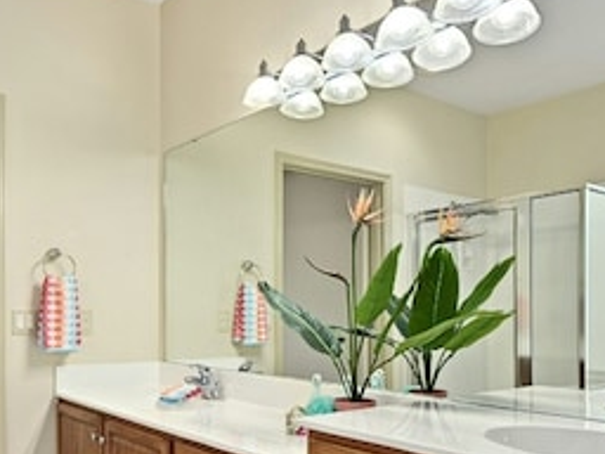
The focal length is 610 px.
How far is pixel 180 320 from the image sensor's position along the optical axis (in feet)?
9.66

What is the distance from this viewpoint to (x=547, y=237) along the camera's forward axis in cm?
175

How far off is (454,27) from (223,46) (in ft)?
4.04

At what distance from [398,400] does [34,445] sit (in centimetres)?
174

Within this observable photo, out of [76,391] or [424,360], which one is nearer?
[424,360]

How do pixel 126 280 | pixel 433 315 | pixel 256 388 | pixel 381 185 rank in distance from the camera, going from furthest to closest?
pixel 126 280
pixel 256 388
pixel 381 185
pixel 433 315

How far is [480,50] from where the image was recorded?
1927mm

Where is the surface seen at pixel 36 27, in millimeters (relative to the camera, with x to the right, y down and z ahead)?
(-1269, -918, 2902)

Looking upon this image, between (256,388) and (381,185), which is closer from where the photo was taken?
(381,185)

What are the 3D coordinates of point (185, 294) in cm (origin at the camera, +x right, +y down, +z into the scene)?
(-59, 34, 293)

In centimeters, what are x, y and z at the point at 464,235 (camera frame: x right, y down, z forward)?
(45, 4, 186)

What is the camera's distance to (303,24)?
2.48 meters

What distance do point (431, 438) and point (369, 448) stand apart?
131 mm

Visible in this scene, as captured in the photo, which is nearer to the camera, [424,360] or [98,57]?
[424,360]

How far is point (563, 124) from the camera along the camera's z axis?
1759mm

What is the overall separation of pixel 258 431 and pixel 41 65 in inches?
80.9

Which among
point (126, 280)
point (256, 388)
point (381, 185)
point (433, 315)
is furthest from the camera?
point (126, 280)

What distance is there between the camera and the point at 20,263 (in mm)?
2638

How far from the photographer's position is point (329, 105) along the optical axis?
7.68 ft

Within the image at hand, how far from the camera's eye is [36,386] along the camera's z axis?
2.62 metres

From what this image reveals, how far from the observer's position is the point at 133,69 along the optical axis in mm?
3204

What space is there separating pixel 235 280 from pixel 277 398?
0.55 m

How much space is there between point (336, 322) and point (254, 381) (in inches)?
21.2
